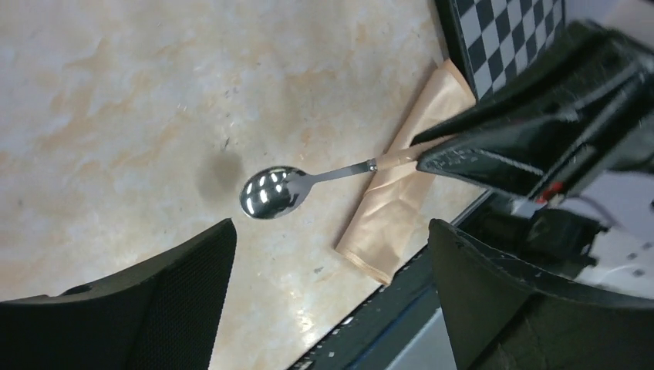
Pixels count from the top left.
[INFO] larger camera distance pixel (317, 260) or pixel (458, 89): pixel (458, 89)
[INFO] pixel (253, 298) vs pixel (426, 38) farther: pixel (426, 38)
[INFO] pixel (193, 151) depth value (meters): 0.234
